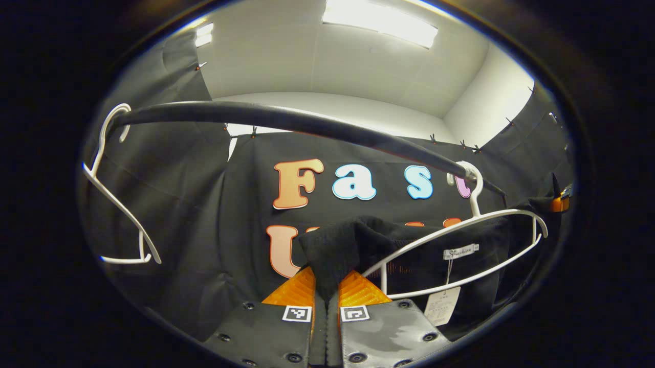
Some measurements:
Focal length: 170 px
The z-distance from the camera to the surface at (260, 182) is 80 centimetres.
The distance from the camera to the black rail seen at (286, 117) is 9 centimetres.
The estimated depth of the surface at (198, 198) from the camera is 57 centimetres.
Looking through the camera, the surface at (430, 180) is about 83 centimetres away.
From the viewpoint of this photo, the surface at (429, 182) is 83 centimetres away.
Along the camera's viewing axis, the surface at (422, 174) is 84 centimetres out.
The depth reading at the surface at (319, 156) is 89 centimetres.
